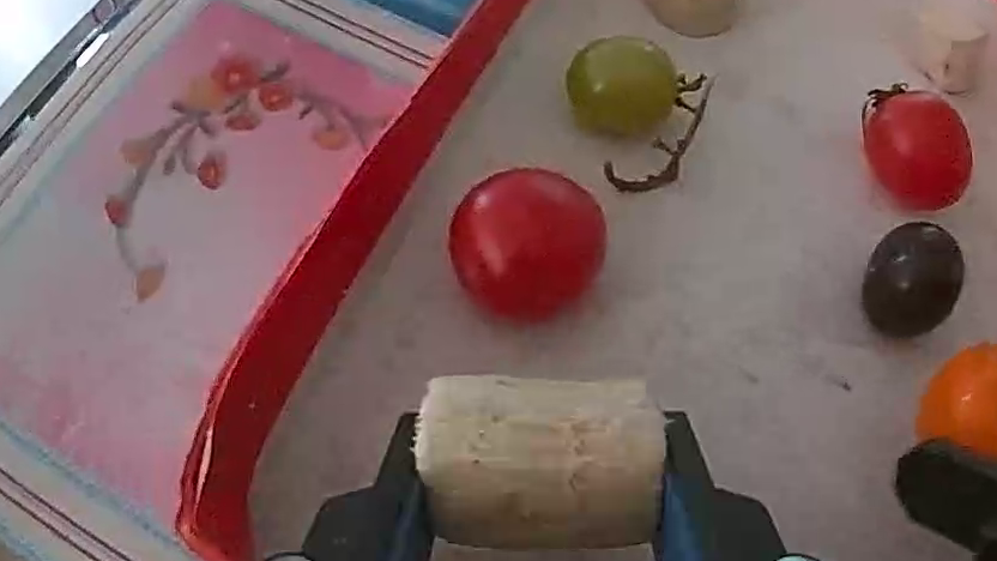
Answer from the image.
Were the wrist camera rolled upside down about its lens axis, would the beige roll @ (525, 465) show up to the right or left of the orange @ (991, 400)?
right
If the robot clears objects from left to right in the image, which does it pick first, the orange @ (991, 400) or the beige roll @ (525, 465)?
the beige roll
